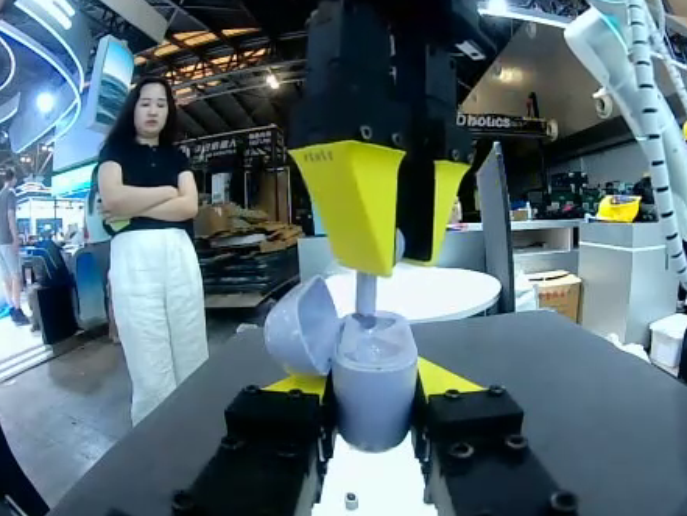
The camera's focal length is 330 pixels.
the case at column 374, row 392–the spot at column 471, row 253 distance (mm) = 1350
the case at column 374, row 392 depth value (mm) = 88
camera range to the spot at column 195, row 407 (mm) = 358
lens-to-spot at column 215, row 406 distance (mm) = 368
line length the spot at column 204, row 56 to the spot at column 489, row 476 (mm) = 6628
estimated depth of the spot at column 435, row 97 (mm) = 103
the spot at column 204, row 56 observed depth (mm) = 4859
